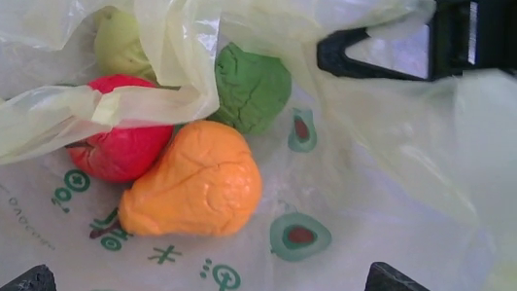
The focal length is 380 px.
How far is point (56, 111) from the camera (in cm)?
15.6
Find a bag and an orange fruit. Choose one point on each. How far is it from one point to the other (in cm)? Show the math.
Bag: pixel (12, 6), depth ~ 17.5 cm
Orange fruit: pixel (191, 181), depth ~ 21.7 cm
Difference in the image plane ~ 11.7 cm
Depth difference = 21.7 - 17.5 = 4.2 cm
Straight-line distance = sqrt(difference in the image plane**2 + depth difference**2) = sqrt(11.7**2 + 4.2**2) = 12.4 cm
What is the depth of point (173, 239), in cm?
24.7
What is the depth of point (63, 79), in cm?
27.0
